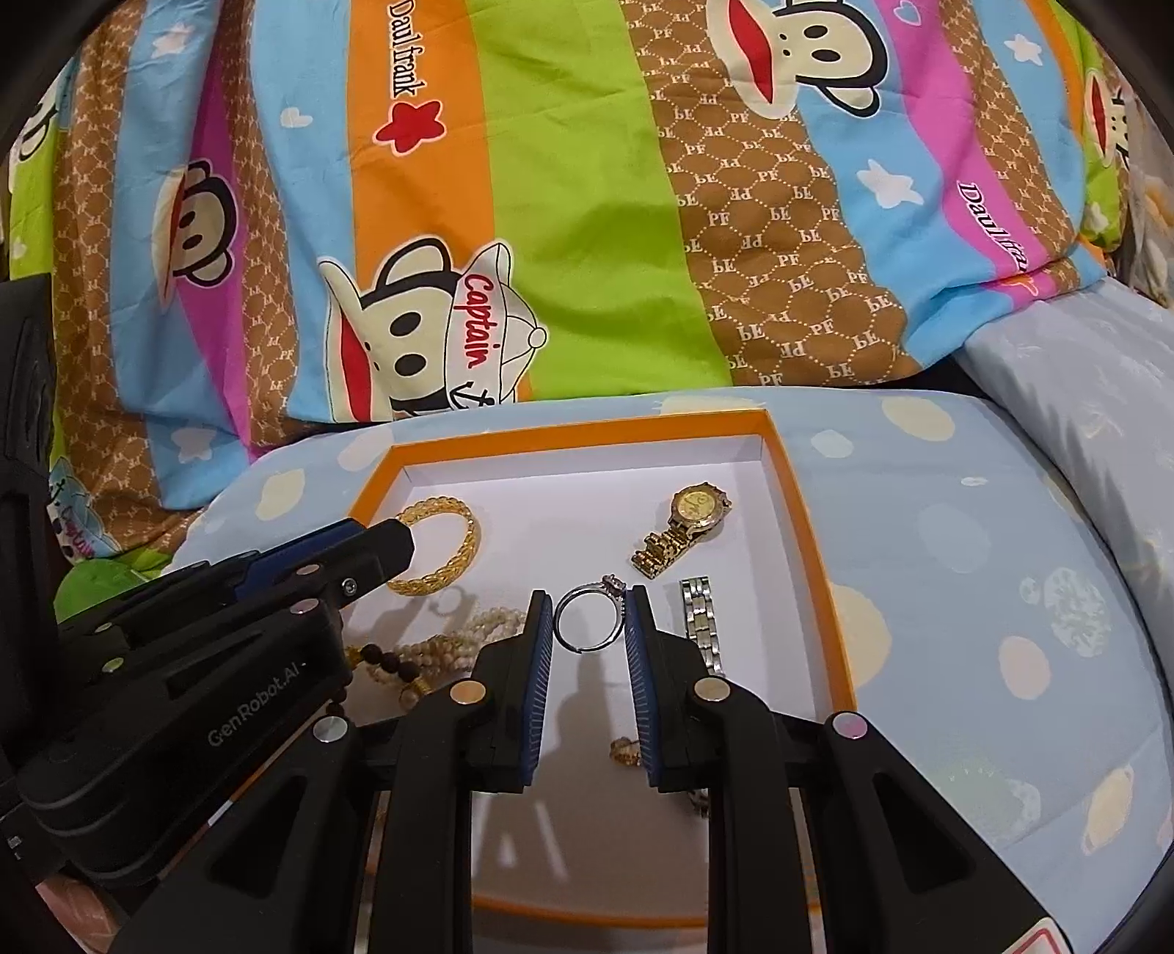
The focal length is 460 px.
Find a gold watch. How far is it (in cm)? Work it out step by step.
Location: (698, 508)
Endpoints: (637, 569), (718, 488)
Apparent size = √((718 - 637)² + (569 - 488)²) = 115 px
Real size ≈ 5.1 cm
Depth = focal length · real size / apparent size = 460 · 5.1 / 115 = 20.4 cm
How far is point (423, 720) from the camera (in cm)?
6.9
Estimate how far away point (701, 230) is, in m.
0.304
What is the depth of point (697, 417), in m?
0.217
